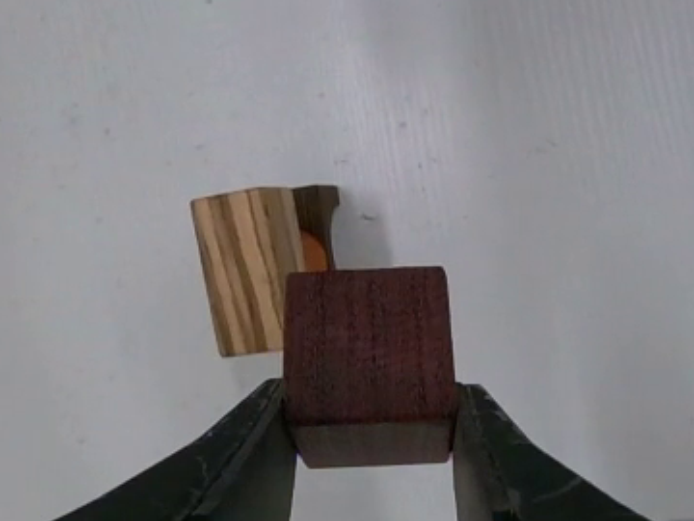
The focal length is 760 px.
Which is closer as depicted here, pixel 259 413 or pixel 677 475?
pixel 259 413

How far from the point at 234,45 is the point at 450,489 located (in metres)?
0.232

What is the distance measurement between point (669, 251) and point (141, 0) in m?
0.271

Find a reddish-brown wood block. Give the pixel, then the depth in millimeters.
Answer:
[371,361], 128 millimeters

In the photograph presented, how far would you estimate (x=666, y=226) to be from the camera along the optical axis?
0.314 metres

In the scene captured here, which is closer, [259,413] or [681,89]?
[259,413]

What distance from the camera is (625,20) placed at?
1.026ft

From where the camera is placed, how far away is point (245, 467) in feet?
0.331

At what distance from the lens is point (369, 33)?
34.5 cm

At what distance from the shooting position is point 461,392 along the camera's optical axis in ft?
0.434

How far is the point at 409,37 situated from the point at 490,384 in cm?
16.0

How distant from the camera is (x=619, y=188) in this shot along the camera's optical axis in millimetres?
318

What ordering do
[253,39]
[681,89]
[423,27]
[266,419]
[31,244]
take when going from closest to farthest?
[266,419] → [681,89] → [423,27] → [253,39] → [31,244]

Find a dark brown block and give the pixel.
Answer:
[320, 203]

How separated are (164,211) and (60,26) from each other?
0.344 feet

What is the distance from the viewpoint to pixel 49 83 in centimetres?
39.5

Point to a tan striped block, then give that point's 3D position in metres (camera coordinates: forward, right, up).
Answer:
(245, 271), at (0.275, -0.036, -0.004)

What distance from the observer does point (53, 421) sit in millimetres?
412

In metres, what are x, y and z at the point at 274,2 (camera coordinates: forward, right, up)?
(0.357, -0.032, 0.117)

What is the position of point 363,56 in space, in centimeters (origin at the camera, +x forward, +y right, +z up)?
(34.7, 0.8, 9.1)
